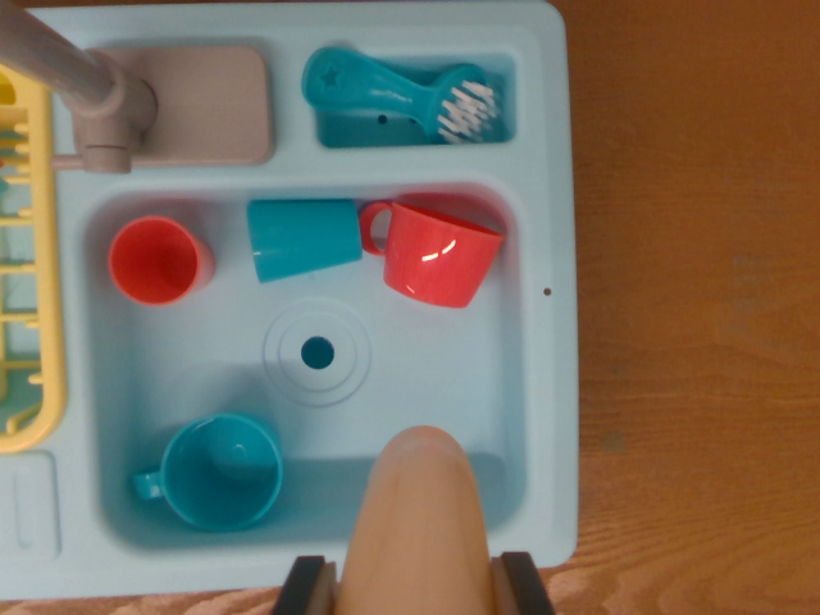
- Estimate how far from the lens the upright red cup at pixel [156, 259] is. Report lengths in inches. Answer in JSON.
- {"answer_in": 16.0}
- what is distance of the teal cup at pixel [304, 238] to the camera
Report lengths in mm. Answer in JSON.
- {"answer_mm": 385}
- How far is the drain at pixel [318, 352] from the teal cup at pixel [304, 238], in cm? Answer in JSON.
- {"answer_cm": 7.0}
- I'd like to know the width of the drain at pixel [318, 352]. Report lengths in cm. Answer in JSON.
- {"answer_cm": 1.8}
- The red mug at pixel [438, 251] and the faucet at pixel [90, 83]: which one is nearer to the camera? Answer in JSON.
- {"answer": "faucet"}
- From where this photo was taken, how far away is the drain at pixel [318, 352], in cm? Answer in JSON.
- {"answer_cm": 42.4}
